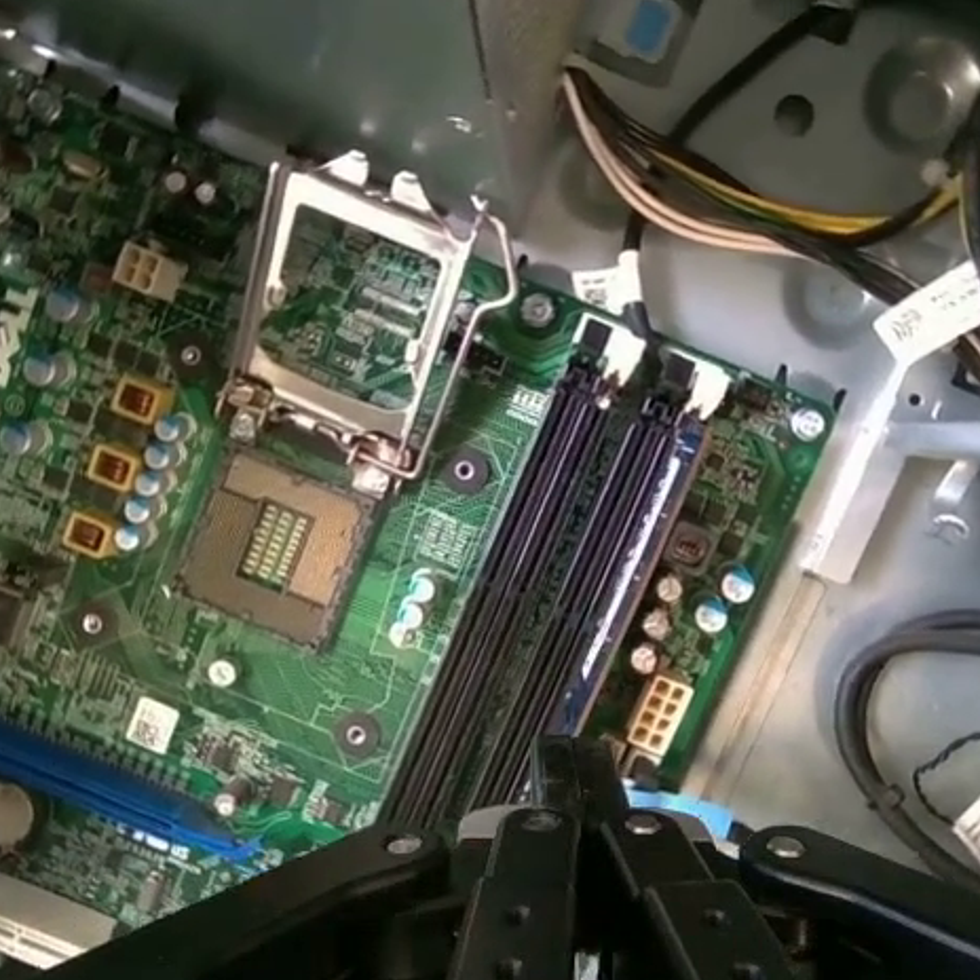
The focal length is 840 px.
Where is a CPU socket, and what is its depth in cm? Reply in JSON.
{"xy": [277, 548], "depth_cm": 21.4}
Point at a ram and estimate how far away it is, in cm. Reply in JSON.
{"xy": [638, 562], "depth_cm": 18.4}
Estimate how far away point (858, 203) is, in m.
0.211
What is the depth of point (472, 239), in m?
0.177
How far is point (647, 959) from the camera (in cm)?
9.2
